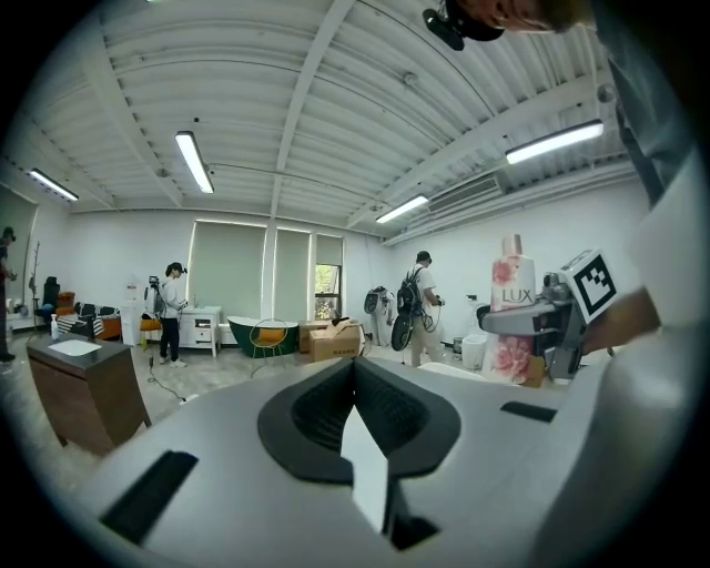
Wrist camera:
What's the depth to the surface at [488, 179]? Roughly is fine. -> 173 centimetres
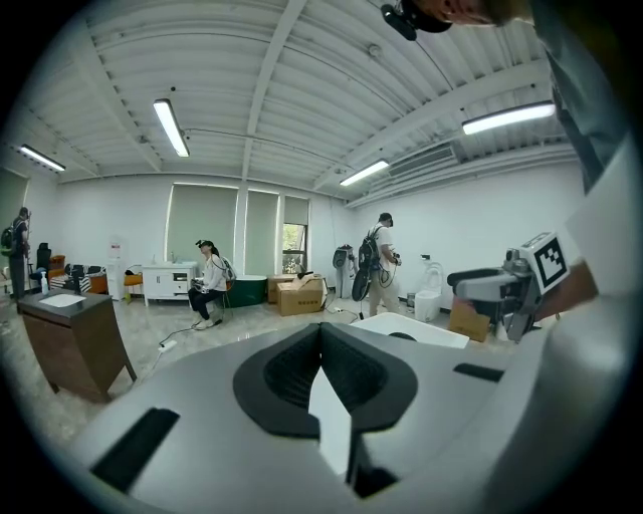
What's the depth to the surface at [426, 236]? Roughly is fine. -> 273 centimetres
